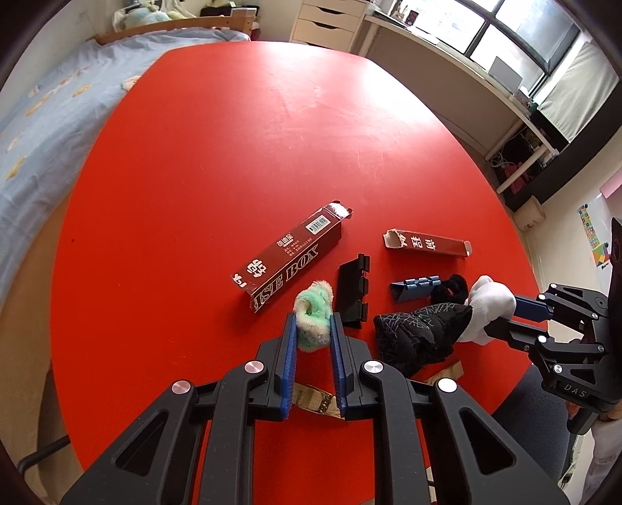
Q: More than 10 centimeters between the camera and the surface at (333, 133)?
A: Yes.
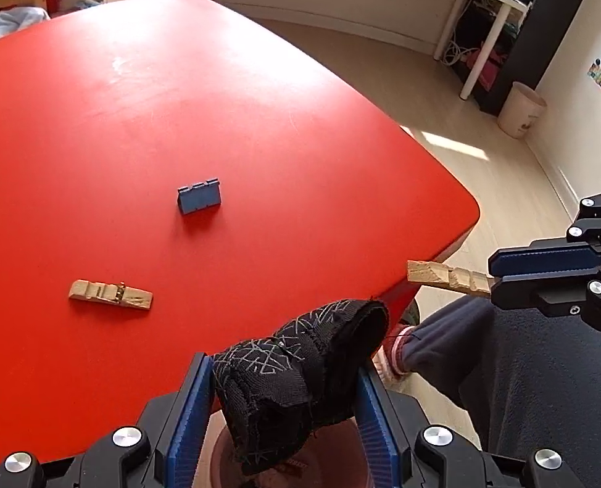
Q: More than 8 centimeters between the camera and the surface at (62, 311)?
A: Yes.
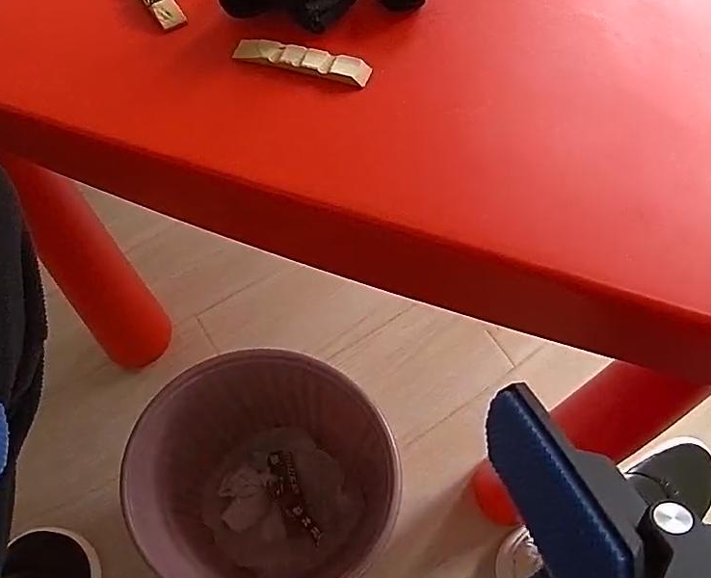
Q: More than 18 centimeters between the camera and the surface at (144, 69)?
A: Yes.
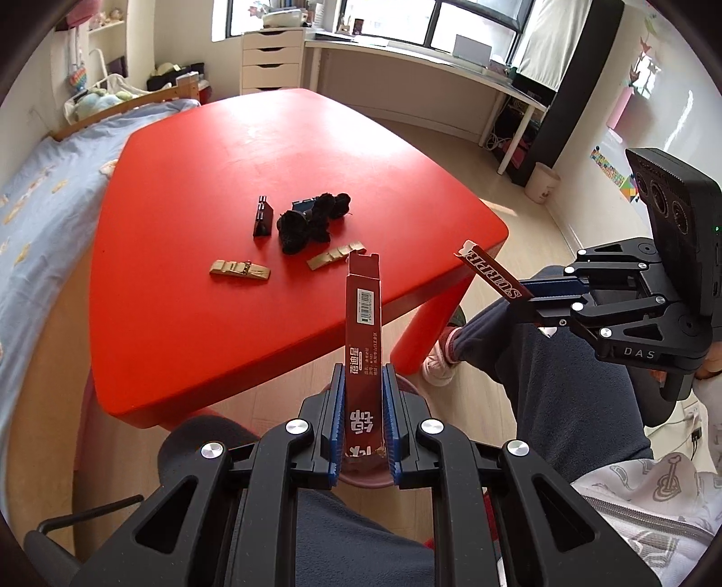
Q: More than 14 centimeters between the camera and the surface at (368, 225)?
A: Yes.
